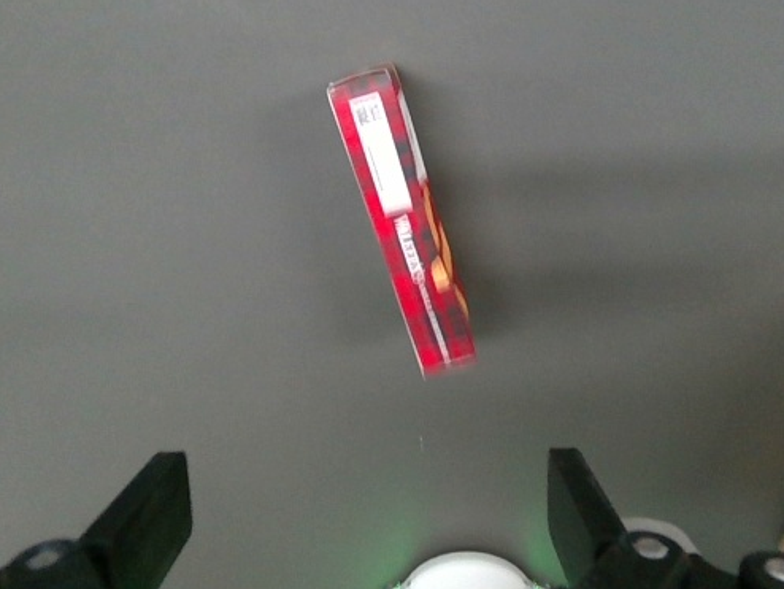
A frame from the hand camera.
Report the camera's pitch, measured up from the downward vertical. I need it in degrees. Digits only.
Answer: 26
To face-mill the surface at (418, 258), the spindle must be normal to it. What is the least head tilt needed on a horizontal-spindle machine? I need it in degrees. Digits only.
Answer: 83
